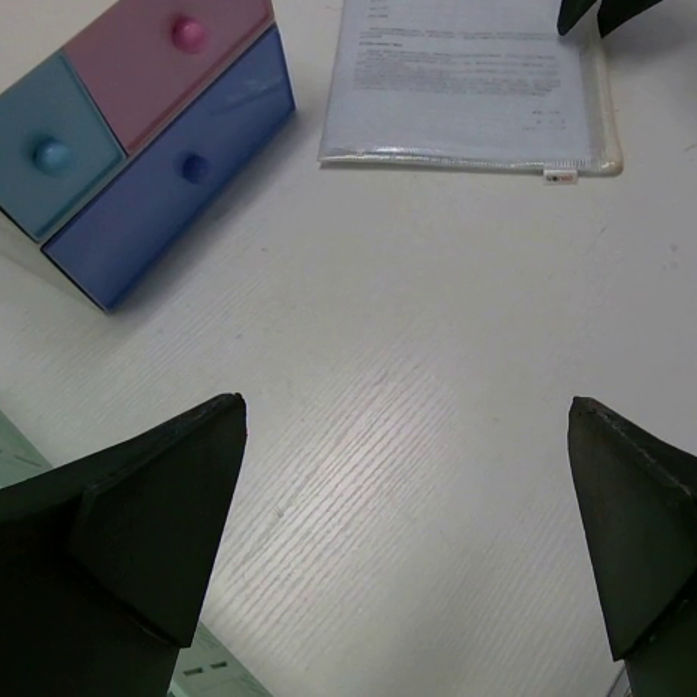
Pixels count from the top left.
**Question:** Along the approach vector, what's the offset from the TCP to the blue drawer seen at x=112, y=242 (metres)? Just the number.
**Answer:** 0.206

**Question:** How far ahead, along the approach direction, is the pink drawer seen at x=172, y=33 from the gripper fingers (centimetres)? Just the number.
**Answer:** 27.7

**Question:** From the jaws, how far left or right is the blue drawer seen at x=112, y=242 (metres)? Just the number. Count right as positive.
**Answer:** -0.197

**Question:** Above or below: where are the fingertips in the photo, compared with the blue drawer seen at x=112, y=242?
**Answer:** below

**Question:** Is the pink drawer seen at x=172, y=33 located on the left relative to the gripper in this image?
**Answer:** yes

